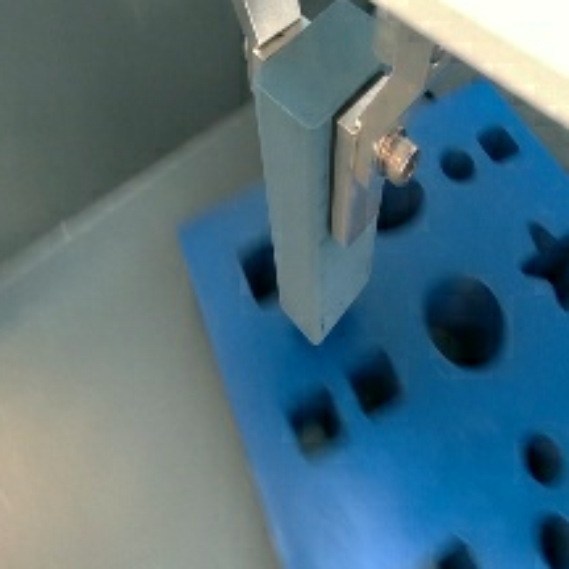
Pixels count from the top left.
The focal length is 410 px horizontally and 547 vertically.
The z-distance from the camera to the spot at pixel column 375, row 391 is 225 millimeters.
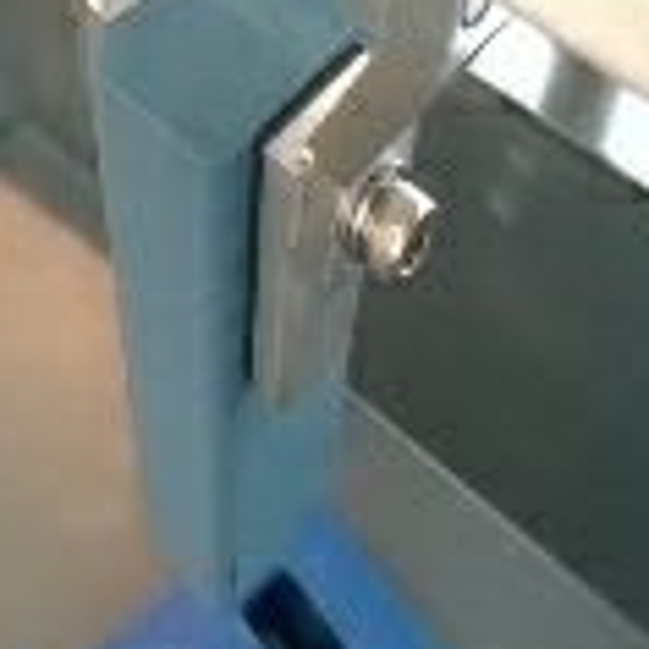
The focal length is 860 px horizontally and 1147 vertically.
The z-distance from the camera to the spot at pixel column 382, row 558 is 460 millimeters.
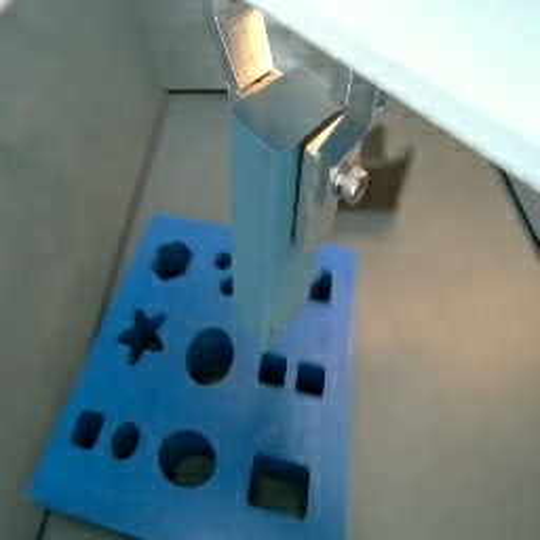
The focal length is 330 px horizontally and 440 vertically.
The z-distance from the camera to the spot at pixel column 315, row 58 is 580 millimeters.
